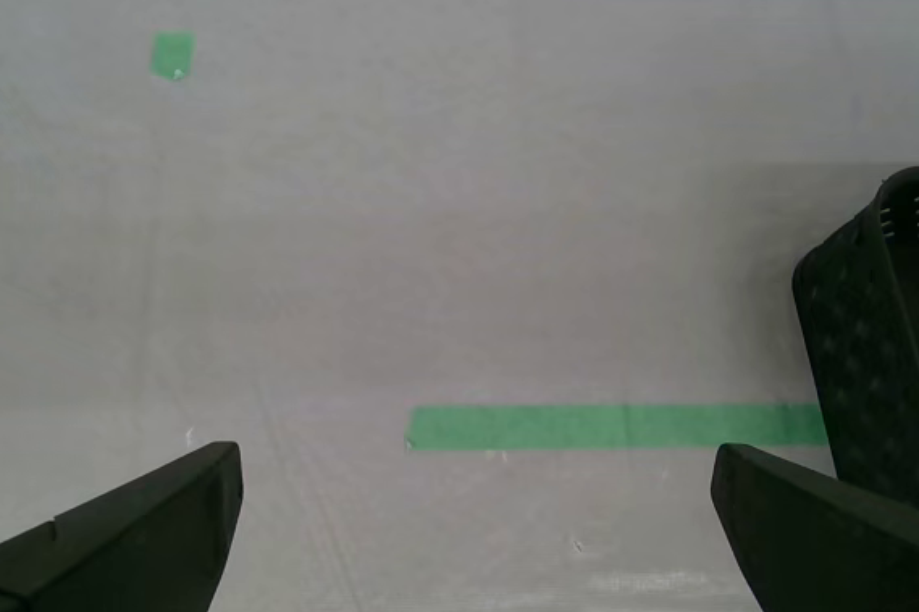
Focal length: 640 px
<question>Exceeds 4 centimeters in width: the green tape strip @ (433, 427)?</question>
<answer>No</answer>
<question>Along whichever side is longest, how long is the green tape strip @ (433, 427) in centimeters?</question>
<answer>18.4</answer>
